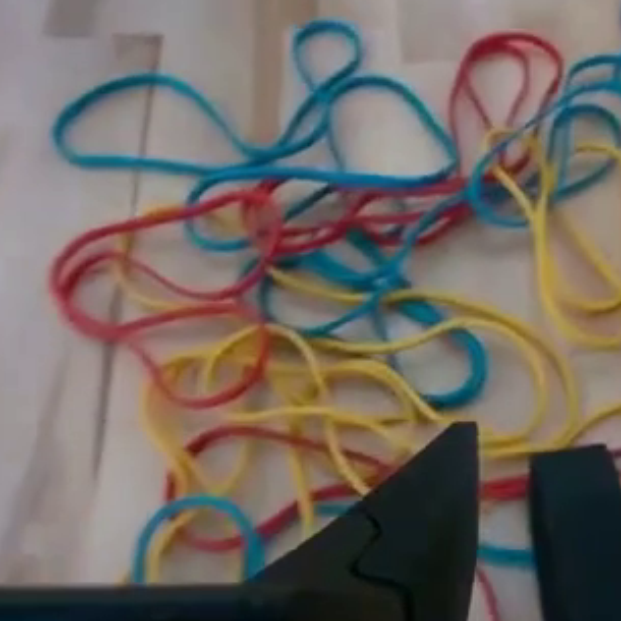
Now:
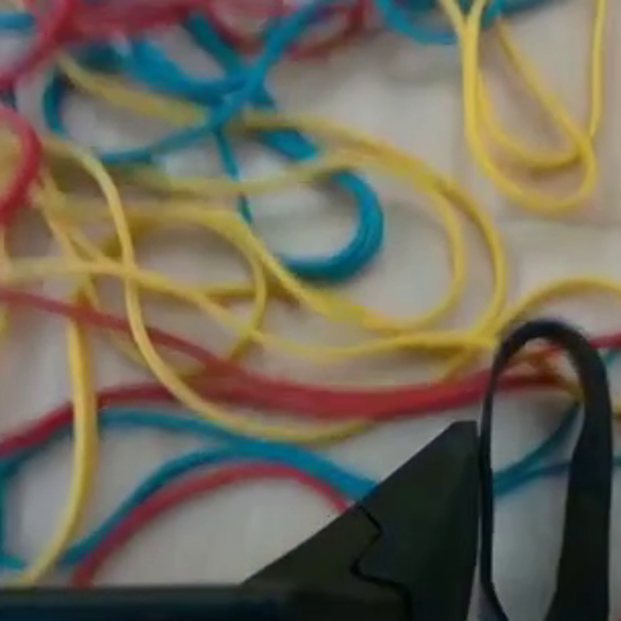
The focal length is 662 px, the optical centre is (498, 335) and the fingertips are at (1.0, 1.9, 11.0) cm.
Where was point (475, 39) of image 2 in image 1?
[543, 221]
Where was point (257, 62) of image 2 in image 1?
[395, 256]
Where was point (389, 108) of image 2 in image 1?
[486, 278]
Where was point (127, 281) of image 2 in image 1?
[325, 418]
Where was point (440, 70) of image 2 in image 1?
[518, 245]
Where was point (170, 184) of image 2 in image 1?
[345, 348]
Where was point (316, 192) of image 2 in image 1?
[440, 345]
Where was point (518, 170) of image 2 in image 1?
[579, 315]
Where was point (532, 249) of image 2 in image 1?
[594, 375]
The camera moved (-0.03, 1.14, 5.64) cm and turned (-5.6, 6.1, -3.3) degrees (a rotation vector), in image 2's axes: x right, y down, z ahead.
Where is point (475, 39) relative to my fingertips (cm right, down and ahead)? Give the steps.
In image 1: (543, 221)
Lens distortion: small
Corrected for the turn = (543, 221) rotated by (5.6, -6.1, 3.3) degrees = (481, 154)
Parallax in y = 154 - 39 = 115 px
Pixels from centre = 154 - 335 = -181 px
Depth = (focal length * move down - pixels from centre * move ahead) / parallax = (662 * 1.14 - (-181) * 5.64) / 115 = (754.68 - (-1020.84)) / 115 = 1775.52 / 115 = 15.4 cm
Right of the camera = (x - centre x) * depth / focal length = (475 - 498) * 15.4 / 662 = -0.5 cm
Down from the camera = (y - centre y) * depth / focal length = (39 - 335) * 15.4 / 662 = -6.9 cm
Offset = (right, down, depth) - fingertips = (-0.5, -6.9, 15.4) - (1.0, 1.9, 11.0) = (-1.5, -8.8, 4.4) cm
Between the fingers? no
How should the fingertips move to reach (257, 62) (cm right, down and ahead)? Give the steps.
In image 1: (395, 256)
Lens distortion: small
Corrected for the turn = (395, 256) rotated by (5.6, -6.1, 3.3) degrees = (326, 179)
Parallax in y = 179 - 62 = 117 px
Pixels from centre = 179 - 335 = -156 px
Depth = (focal length * move down - pixels from centre * move ahead) / parallax = (662 * 1.14 - (-156) * 5.64) / 117 = (754.68 - (-879.84)) / 117 = 1634.52 / 117 = 14.0 cm
Right of the camera = (x - centre x) * depth / focal length = (257 - 498) * 14.0 / 662 = -5.1 cm
Down from the camera = (y - centre y) * depth / focal length = (62 - 335) * 14.0 / 662 = -5.8 cm
Offset = (right, down, depth) - fingertips = (-5.1, -5.8, 14.0) - (1.0, 1.9, 11.0) = (-6.1, -7.7, 3.0) cm
Between the fingers? no
